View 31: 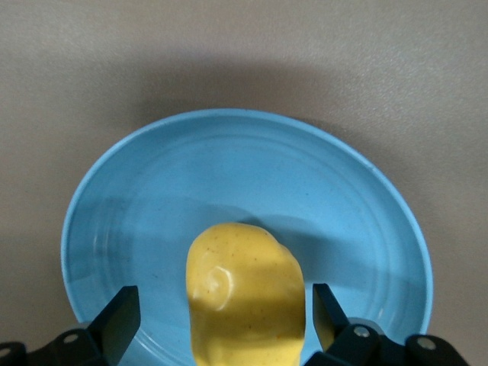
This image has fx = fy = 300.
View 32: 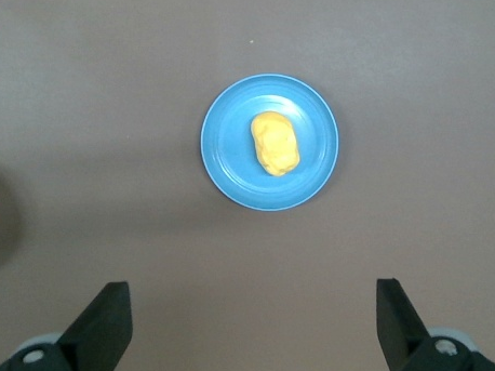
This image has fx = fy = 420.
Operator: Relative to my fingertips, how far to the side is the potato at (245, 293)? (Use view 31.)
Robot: My estimate is 1.0cm right.
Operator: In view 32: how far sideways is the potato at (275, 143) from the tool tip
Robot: Probably 0.6cm right.
